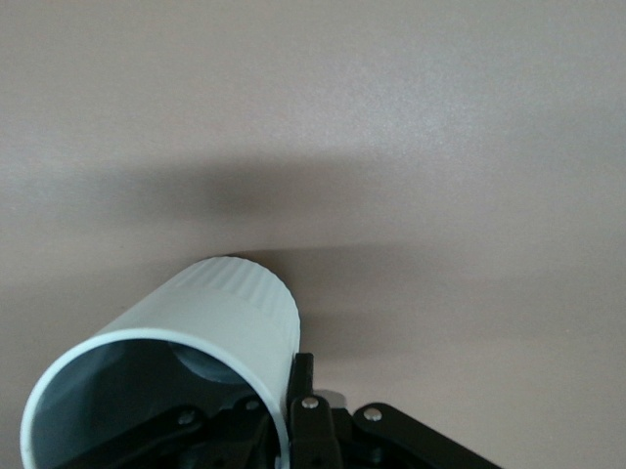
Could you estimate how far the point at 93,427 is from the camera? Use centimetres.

14.7 cm

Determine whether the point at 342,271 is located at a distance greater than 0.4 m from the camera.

no

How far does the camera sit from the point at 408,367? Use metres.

0.212 m

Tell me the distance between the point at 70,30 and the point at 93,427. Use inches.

6.9 in

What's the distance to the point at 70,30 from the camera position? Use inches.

6.9 in

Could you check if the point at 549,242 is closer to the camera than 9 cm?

no

